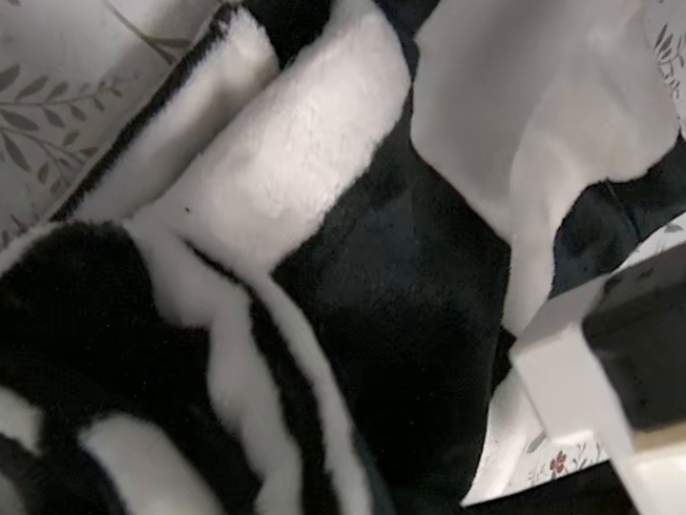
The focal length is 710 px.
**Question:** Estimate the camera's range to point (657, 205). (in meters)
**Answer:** The camera is 0.345 meters from point (657, 205).

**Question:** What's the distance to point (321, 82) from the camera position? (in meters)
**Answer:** 0.206 meters or so.

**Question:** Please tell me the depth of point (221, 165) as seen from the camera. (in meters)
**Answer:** Estimated at 0.192 meters.

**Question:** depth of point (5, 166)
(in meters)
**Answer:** Maybe 0.181 meters.

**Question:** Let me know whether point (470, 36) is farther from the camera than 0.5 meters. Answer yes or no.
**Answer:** no

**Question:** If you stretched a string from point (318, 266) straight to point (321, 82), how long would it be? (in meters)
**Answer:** Close to 0.048 meters.

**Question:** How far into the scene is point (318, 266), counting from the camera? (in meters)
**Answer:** Estimated at 0.217 meters.

